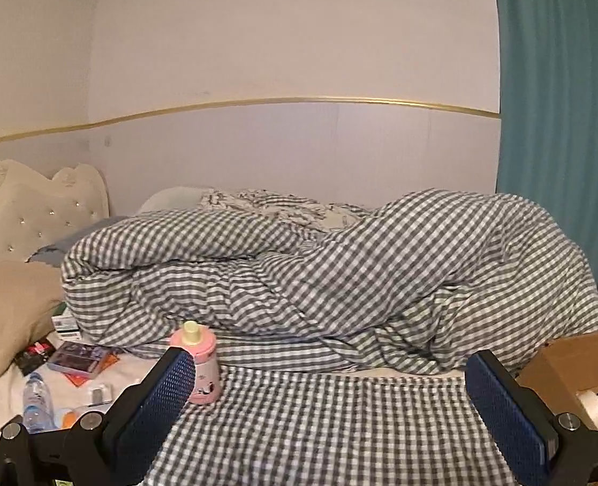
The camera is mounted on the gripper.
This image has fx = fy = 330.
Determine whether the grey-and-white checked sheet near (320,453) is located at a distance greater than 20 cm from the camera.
Yep

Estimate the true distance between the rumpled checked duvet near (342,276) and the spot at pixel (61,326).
72.5 cm

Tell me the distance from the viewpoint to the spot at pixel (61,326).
68.0 cm

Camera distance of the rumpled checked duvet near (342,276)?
56.9 cm

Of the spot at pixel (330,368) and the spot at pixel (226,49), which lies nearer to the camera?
The spot at pixel (330,368)

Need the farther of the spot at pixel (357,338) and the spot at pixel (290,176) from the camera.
The spot at pixel (290,176)

